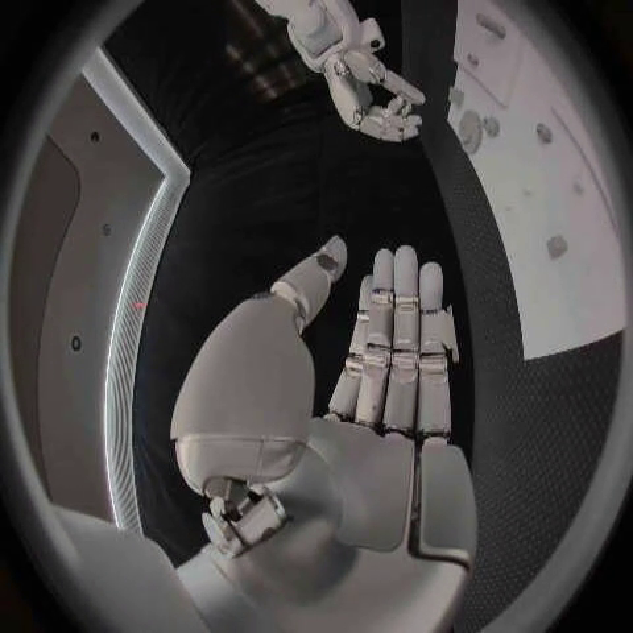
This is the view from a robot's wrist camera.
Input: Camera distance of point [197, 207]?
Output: About 104.0 cm.
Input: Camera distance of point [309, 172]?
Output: The camera is 80.0 cm from point [309, 172].
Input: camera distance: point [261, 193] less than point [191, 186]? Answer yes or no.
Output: Yes
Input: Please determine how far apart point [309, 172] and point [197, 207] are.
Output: I get 88.0 cm.
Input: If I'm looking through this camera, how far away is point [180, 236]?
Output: Estimated at 99.2 cm.
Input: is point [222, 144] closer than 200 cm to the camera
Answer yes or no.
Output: Yes
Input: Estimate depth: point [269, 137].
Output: Maybe 105.8 cm.
